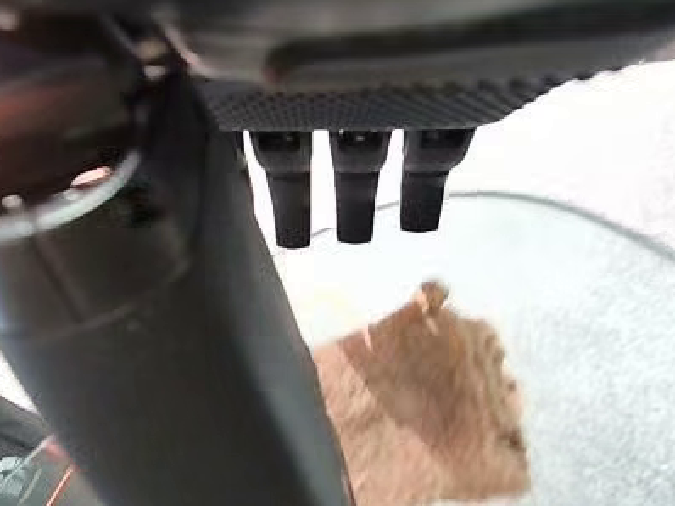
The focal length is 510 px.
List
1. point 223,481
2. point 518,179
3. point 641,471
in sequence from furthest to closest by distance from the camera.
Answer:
point 518,179
point 641,471
point 223,481

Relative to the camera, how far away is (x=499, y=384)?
18.7 cm

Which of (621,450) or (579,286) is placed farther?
(579,286)

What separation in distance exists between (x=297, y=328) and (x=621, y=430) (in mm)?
565

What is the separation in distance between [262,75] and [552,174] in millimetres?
878

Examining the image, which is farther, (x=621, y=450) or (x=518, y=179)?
(x=518, y=179)

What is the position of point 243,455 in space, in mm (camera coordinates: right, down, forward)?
(-14, 29, 73)

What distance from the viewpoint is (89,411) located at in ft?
0.20

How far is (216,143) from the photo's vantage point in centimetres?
6.5

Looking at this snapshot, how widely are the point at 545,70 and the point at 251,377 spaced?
0.06 meters

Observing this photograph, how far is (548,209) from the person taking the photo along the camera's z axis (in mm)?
813

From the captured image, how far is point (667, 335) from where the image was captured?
570 mm

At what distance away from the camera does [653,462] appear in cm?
49.8

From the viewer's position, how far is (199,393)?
2.56 inches

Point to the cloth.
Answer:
(424, 406)

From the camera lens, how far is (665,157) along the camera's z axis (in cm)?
73.3

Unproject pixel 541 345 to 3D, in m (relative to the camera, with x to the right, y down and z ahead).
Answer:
(0.258, 0.118, 0.660)

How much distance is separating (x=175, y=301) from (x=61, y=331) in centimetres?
1.2
